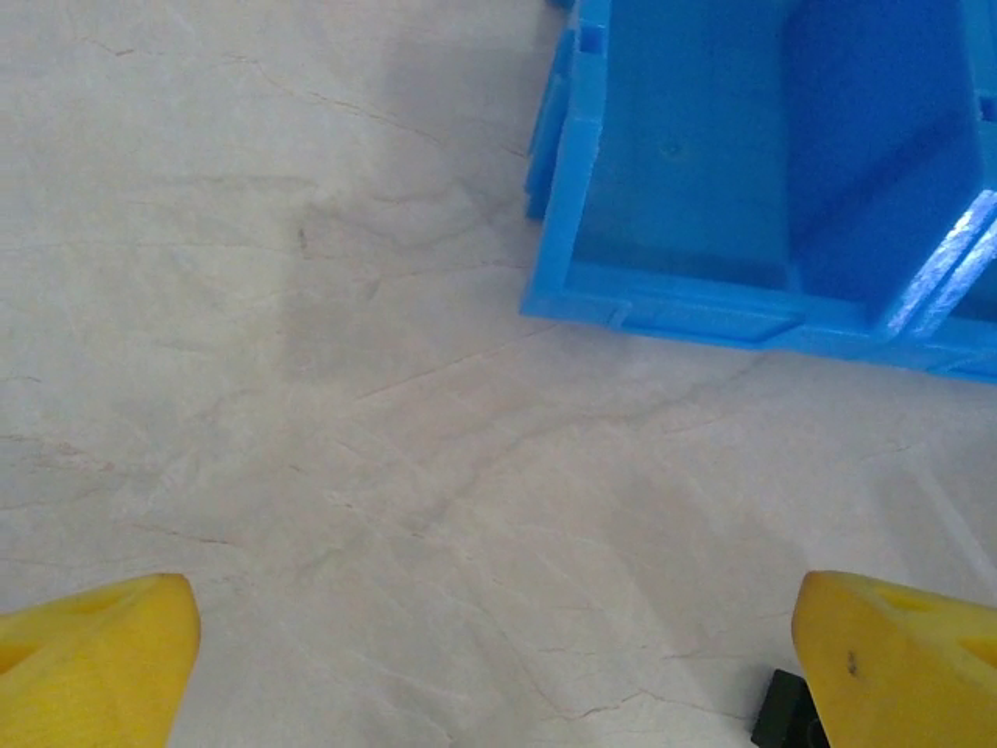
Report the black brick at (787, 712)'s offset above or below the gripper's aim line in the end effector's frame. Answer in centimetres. Move 15 centimetres down.
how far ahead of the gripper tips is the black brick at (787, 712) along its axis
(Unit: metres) Around 0.09 metres forward.
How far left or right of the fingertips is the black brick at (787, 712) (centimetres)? Close to 12 centimetres right.
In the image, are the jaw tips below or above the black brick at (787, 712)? The jaw tips appear above the black brick at (787, 712) in the image.
